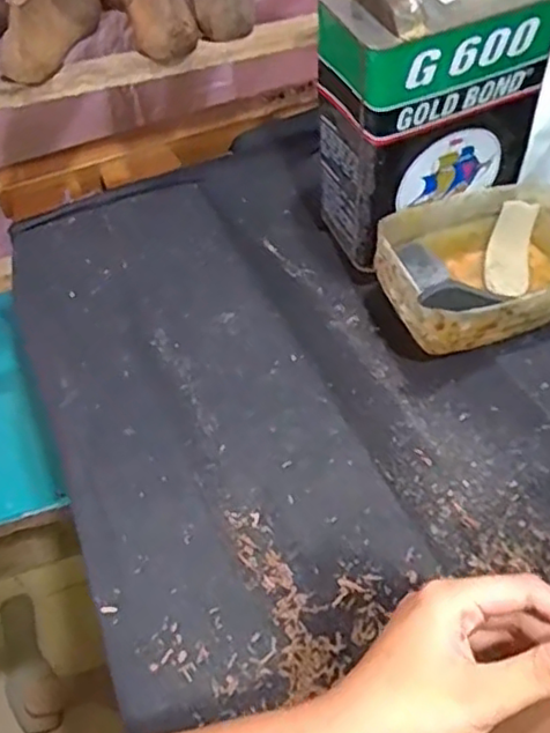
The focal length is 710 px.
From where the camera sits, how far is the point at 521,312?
22.52 inches

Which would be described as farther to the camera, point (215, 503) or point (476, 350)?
point (476, 350)

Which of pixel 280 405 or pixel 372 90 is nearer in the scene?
pixel 372 90

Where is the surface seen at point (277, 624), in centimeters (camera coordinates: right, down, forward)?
(0.1, 16.6, 48.3)

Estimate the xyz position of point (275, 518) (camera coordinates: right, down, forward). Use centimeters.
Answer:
(-0.1, 10.9, 53.1)

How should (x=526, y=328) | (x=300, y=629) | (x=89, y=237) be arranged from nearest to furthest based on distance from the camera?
(x=300, y=629) < (x=526, y=328) < (x=89, y=237)

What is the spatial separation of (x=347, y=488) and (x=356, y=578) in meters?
0.07

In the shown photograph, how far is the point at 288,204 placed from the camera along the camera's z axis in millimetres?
772

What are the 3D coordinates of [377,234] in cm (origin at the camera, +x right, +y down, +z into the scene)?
(8.8, -11.5, 61.2)

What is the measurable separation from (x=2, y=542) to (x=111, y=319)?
0.73 meters

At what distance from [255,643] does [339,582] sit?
0.07 meters

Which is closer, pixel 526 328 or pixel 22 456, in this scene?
pixel 526 328

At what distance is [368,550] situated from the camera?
20.06 inches

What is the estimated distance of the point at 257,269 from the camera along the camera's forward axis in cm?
70.9

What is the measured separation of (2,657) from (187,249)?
39.16 inches

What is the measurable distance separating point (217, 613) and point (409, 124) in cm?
38.5

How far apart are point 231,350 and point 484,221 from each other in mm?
266

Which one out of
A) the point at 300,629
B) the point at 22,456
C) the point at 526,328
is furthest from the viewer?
the point at 22,456

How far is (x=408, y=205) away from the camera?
2.025ft

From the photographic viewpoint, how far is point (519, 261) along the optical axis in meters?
0.66

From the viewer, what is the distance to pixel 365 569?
1.649ft

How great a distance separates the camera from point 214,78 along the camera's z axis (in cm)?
98.7

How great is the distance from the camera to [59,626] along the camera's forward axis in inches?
54.62
